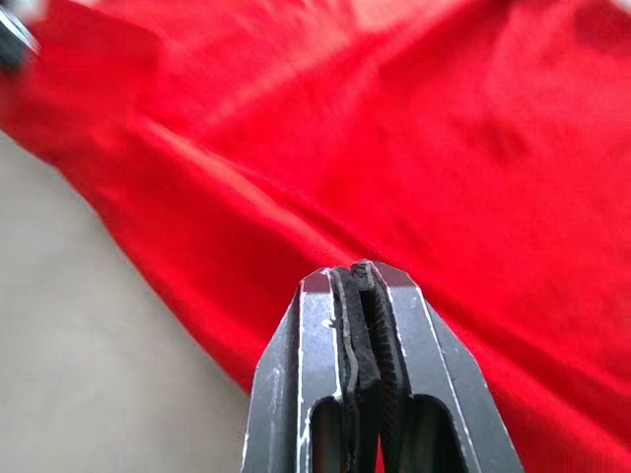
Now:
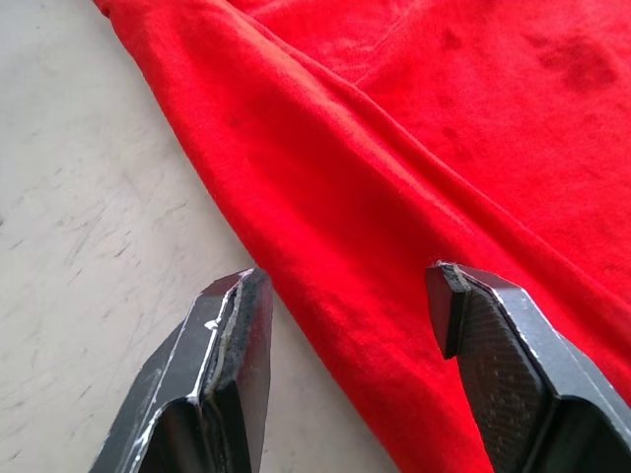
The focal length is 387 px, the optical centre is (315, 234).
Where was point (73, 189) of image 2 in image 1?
[40, 345]
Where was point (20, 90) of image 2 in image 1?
out of view
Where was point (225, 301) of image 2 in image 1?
on the gripper
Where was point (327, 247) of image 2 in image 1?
hidden
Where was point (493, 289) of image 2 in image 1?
on the gripper
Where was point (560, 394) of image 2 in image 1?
on the gripper
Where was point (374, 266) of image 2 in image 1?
hidden
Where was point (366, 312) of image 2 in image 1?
hidden
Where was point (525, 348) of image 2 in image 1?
on the gripper
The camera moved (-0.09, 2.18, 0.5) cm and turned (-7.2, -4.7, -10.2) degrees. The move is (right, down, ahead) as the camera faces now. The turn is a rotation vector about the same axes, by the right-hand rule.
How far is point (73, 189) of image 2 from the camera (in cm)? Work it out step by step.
In image 1: (40, 345)
Lens distortion: small
With the camera's turn undone = (40, 345) rotated by (7.2, 4.7, 10.2) degrees = (80, 246)
Parallax in y = 246 - 189 = 57 px
Pixels from centre = 246 - 234 = 12 px
Depth = (focal length · move down - pixels from centre · move ahead) / parallax = (387 · 2.18 - 12 · 0.5) / 57 = (843.66 - 6) / 57 = 837.66 / 57 = 14.7 cm
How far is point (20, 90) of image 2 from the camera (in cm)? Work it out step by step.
In image 1: out of view, so can't triangulate
Depth by eye ≈ 16.6 cm
